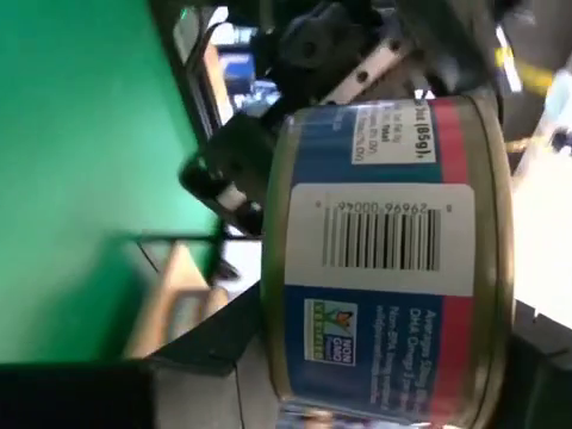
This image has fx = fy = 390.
1. How far does the camera sit from the spot at pixel (262, 385), in cm? Use a full sentence.
The camera's distance to the spot at pixel (262, 385) comes out to 7.4 centimeters.
2. How long would a straight line from the spot at pixel (163, 204) to the spot at pixel (304, 329) be, in cm? Use a full sentence.
The straight-line distance between the spot at pixel (163, 204) and the spot at pixel (304, 329) is 42.0 centimeters.
3. Which is farther away in this picture, the spot at pixel (263, 347) or the spot at pixel (163, 204)? Use a full sentence.
Of the spot at pixel (263, 347) and the spot at pixel (163, 204), the camera is farther from the spot at pixel (163, 204).
4. How much distance lies between the spot at pixel (263, 347) and the spot at pixel (10, 45), point to point, in cm? Use a full sentence.
The direct distance between the spot at pixel (263, 347) and the spot at pixel (10, 45) works out to 27.7 centimeters.
5. How far is the spot at pixel (47, 73) from where the picture was taken, in cm? Use a full sentence.
The spot at pixel (47, 73) is at a depth of 28.5 centimeters.
6. Which is nearest the camera out of the spot at pixel (10, 45) and the spot at pixel (486, 132)? Use a full sentence.
Between the spot at pixel (10, 45) and the spot at pixel (486, 132), the lens is nearest to the spot at pixel (486, 132).
